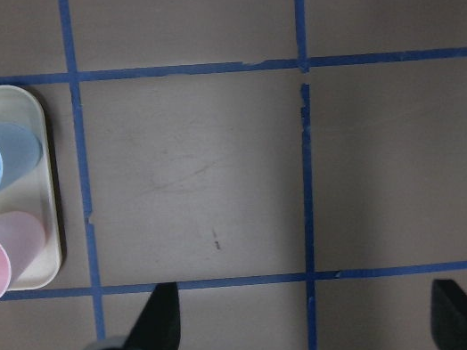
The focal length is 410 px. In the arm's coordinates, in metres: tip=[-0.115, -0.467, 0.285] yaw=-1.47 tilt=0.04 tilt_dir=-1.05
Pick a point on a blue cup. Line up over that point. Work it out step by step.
Blue cup: at (12, 148)
Spot straight below the gripper: (274, 168)
Offset right in the image ≈ -0.245 m
Offset up in the image ≈ 0.037 m
Image right, in the arm's axes = (cos(yaw), sin(yaw)) = (cos(-1.47), sin(-1.47)) = (0.101, -0.995)
Image up, in the arm's axes = (-sin(yaw), cos(yaw)) = (0.995, 0.101)
Move = offset right · image right + offset up · image up = -0.245 · (0.101, -0.995) + 0.037 · (0.995, 0.101) = (0.012, 0.248) m
New position = tip + move = (-0.115, -0.467) + (0.012, 0.248) = (-0.103, -0.219) m
Distance to move = √(0.012² + 0.248²) = 0.248 m
Already lined up (within 0.02 m)? 0.248 ≥ 0.02, so no
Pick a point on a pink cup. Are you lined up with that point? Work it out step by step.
Pink cup: at (13, 235)
Spot straight below the gripper: (274, 168)
Offset right in the image ≈ -0.253 m
Offset up in the image ≈ -0.048 m
Image right, in the arm's axes = (cos(yaw), sin(yaw)) = (cos(-1.47), sin(-1.47)) = (0.101, -0.995)
Image up, in the arm's axes = (-sin(yaw), cos(yaw)) = (0.995, 0.101)
Move = offset right · image right + offset up · image up = -0.253 · (0.101, -0.995) + (-0.048) · (0.995, 0.101) = (-0.073, 0.247) m
New position = tip + move = (-0.115, -0.467) + (-0.073, 0.247) = (-0.188, -0.220) m
Distance to move = √((-0.073)² + 0.247²) = 0.258 m
Lined up (within 0.02 m)? 0.258 ≥ 0.02, so no
